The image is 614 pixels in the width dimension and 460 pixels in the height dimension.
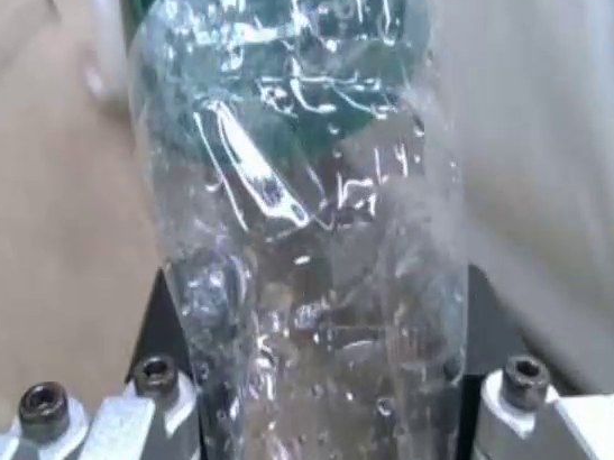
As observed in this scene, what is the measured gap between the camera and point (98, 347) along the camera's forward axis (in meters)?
0.64

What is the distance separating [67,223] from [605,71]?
678 millimetres

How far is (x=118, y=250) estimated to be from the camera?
746mm

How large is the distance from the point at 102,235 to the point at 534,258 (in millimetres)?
583

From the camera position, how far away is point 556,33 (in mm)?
338

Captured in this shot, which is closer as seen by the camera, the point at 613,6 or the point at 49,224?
the point at 613,6

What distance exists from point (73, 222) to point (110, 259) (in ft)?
0.28

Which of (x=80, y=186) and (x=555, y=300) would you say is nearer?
(x=555, y=300)

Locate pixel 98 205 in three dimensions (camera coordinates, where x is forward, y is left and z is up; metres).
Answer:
(0.798, 0.311, 0.028)

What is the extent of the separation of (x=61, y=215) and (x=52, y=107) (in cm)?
24.4

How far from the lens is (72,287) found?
68.9cm

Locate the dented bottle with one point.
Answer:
(309, 231)

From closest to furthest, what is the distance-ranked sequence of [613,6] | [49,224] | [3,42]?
[613,6] → [49,224] → [3,42]

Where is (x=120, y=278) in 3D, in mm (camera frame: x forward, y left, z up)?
(716, 249, -48)

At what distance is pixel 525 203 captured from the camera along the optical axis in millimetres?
375

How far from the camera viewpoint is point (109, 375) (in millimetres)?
613

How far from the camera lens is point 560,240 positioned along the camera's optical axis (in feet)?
1.18

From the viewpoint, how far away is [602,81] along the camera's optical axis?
1.055ft
